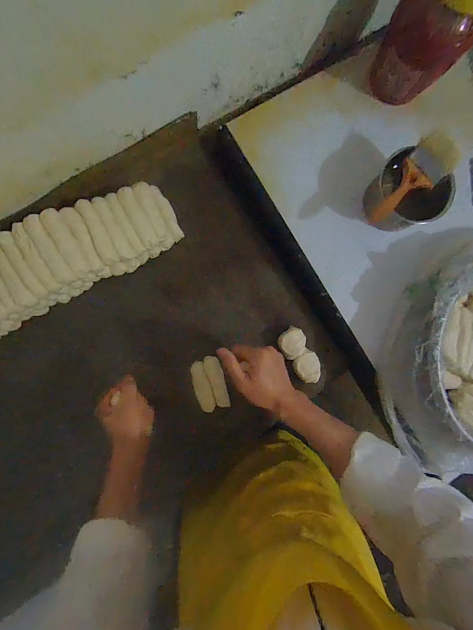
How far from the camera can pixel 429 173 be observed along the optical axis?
1.514 feet

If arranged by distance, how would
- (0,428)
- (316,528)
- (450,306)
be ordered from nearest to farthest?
1. (450,306)
2. (316,528)
3. (0,428)

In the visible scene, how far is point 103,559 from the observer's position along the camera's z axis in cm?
32.6

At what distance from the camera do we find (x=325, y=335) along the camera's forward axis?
21.12 inches

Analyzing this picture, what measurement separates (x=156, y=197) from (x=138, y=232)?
0.273 ft

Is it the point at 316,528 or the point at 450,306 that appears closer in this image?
the point at 450,306

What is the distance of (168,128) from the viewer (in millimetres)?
495

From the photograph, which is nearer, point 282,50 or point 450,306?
point 450,306

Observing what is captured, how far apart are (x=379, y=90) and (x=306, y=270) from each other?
0.37 metres

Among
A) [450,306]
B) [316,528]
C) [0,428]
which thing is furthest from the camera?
[0,428]

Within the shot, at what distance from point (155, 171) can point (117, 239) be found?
0.518 feet

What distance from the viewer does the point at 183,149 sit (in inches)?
20.52

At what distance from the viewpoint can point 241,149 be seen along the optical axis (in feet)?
1.70

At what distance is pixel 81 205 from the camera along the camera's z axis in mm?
487

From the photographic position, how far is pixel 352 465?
0.35 meters

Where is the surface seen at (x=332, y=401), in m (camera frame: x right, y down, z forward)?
(0.190, 0.171, 0.531)

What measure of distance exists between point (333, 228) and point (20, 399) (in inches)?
30.15

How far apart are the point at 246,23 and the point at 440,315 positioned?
1.894ft

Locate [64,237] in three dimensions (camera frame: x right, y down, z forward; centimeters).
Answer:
(-29.9, -13.5, 46.7)

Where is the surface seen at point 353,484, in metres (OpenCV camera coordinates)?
(0.150, 0.218, 0.346)

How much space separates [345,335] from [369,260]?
0.15m

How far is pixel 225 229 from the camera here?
560mm

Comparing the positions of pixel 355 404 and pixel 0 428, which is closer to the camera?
pixel 355 404
